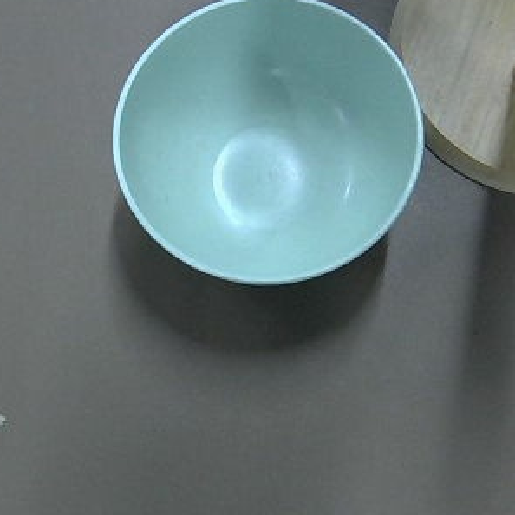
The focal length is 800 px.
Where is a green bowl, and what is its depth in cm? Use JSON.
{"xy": [267, 136], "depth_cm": 39.4}
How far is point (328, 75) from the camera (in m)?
0.377
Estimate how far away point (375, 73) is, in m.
0.359
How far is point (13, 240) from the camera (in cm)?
40.2
